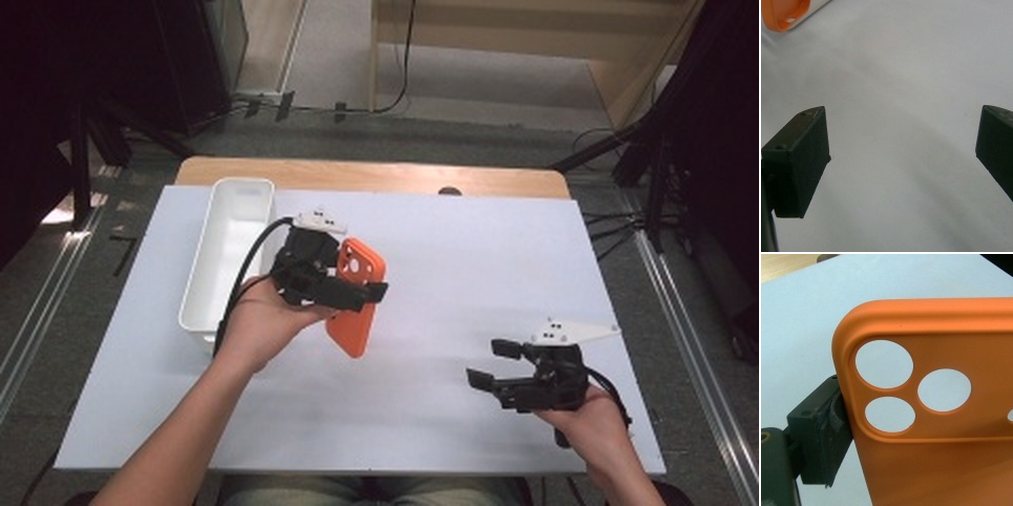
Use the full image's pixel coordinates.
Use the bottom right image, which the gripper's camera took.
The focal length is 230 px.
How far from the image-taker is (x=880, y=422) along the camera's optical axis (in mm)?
254

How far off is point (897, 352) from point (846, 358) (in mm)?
237

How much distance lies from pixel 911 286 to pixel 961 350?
0.34 metres

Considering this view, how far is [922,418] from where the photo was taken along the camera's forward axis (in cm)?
7.7

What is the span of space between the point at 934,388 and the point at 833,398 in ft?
0.71

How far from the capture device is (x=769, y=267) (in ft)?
1.27

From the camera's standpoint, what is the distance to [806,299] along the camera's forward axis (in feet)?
1.09

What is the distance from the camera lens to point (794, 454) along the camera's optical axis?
2.76 inches

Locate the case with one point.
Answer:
(953, 406)

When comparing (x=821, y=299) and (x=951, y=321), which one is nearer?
(x=951, y=321)

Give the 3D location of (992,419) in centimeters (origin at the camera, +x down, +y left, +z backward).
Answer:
(1.4, -3.7, -7.5)

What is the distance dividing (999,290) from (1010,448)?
0.40 meters

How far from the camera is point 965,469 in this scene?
0.09m

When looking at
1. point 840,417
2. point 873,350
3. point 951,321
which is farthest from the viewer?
point 873,350

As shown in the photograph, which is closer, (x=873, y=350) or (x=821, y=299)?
(x=873, y=350)

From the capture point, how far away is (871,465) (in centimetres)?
9.4

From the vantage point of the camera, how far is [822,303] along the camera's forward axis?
0.33m

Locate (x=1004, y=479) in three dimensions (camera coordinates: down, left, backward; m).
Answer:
(0.042, -0.049, -0.089)
